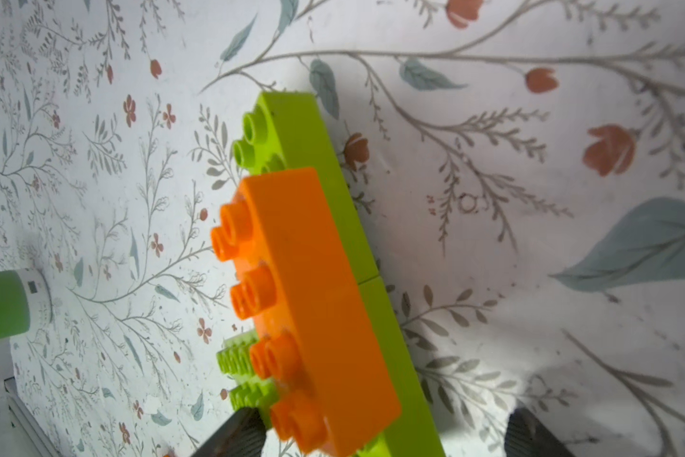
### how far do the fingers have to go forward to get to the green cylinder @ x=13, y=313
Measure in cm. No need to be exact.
around 18 centimetres

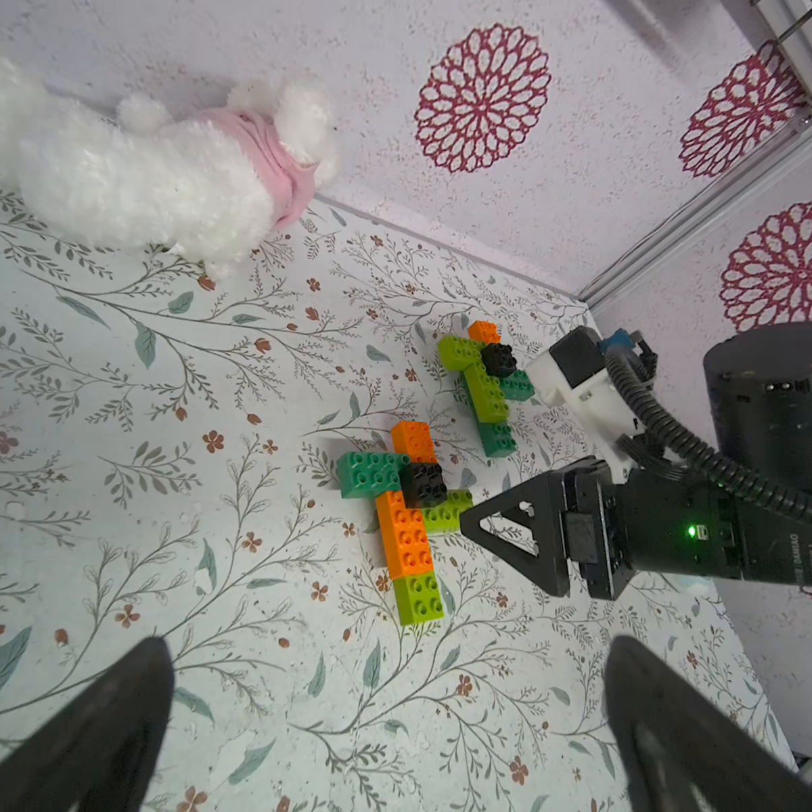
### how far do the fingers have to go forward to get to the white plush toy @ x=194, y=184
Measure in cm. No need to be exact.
around 29 centimetres

